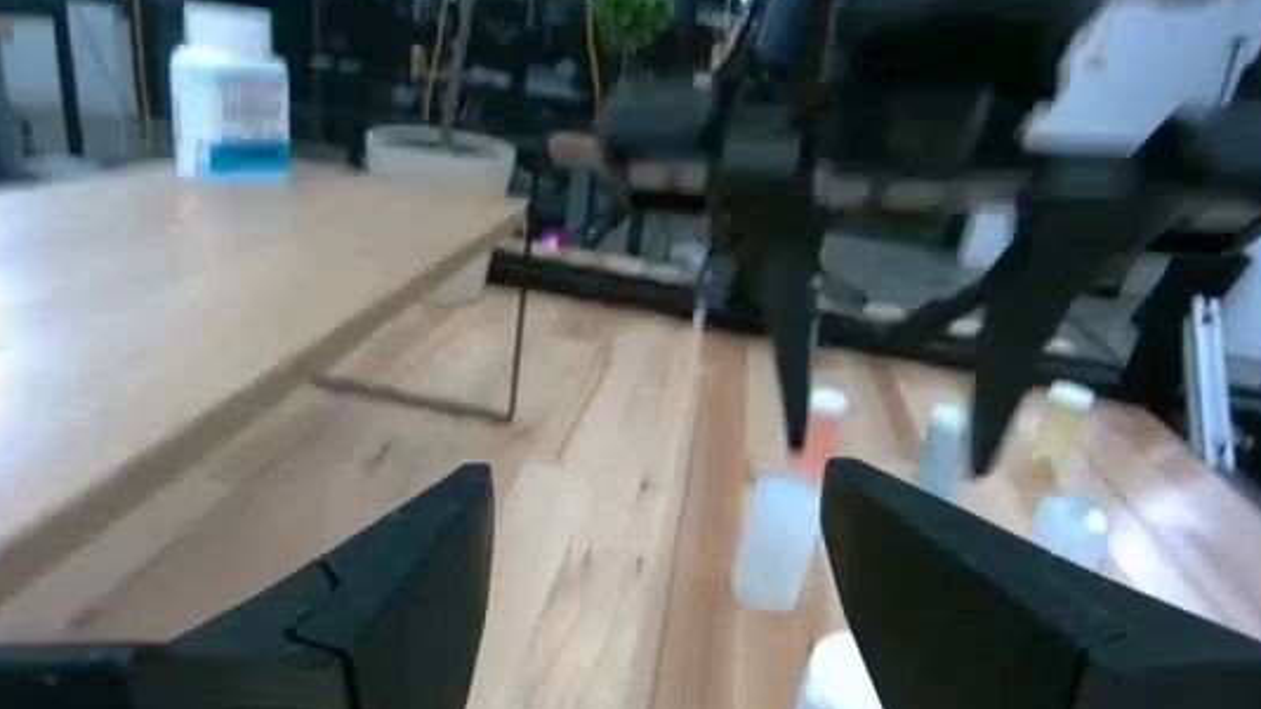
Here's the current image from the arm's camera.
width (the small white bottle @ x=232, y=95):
5.4 cm
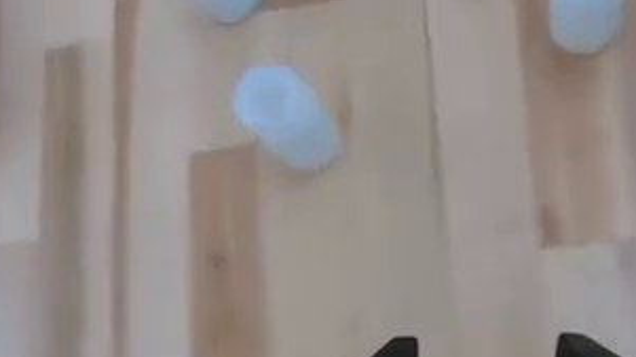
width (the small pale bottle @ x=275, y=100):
3.5 cm
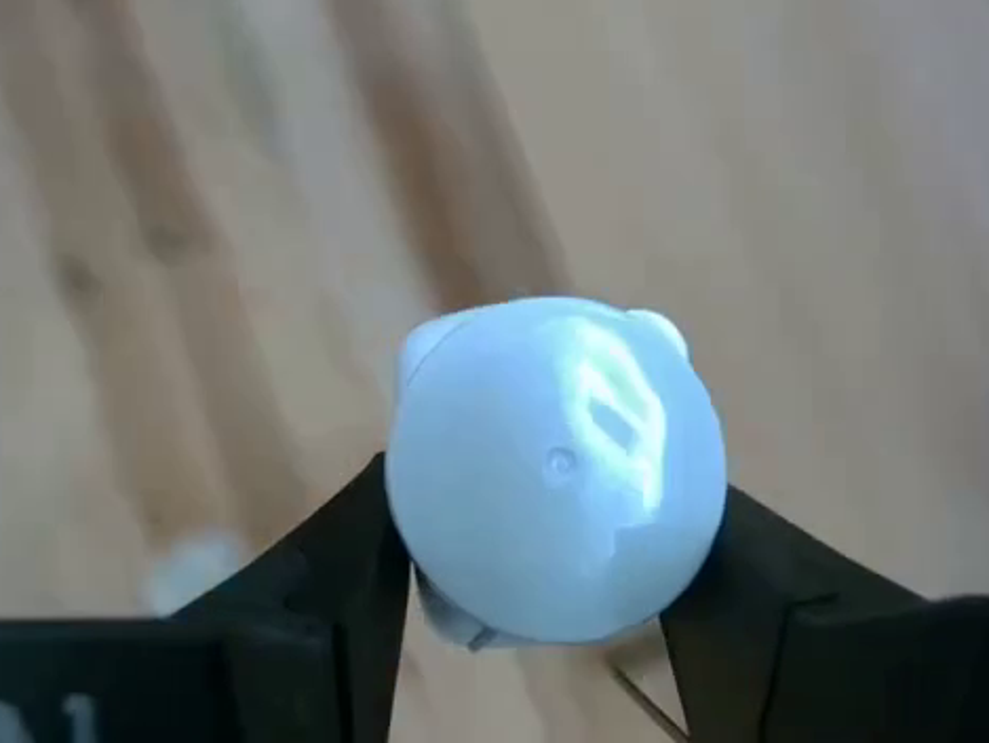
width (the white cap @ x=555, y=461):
3.9 cm
